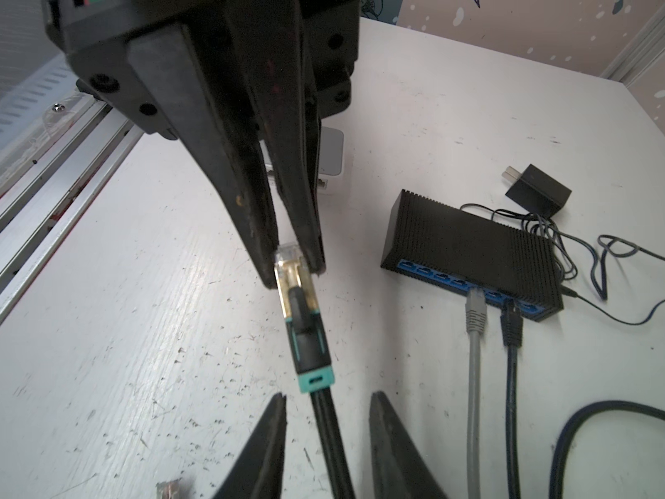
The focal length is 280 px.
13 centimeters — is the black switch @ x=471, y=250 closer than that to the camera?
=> no
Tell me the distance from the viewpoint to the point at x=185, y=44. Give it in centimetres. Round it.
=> 8 centimeters
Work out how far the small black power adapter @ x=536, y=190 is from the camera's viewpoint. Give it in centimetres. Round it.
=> 29 centimeters
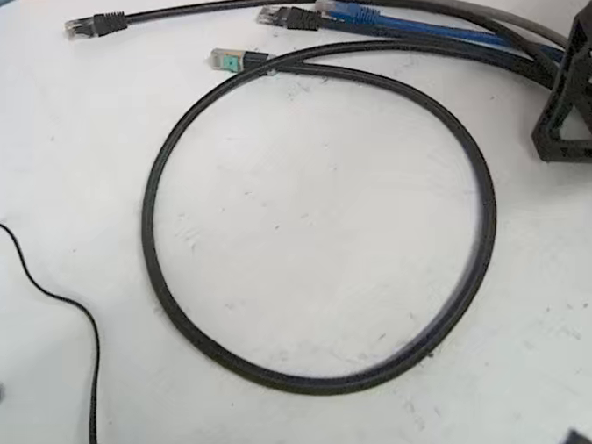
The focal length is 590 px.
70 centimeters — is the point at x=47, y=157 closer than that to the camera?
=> yes
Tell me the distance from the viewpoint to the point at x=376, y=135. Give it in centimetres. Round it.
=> 33 centimeters
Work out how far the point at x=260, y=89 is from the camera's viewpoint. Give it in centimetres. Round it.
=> 36 centimeters
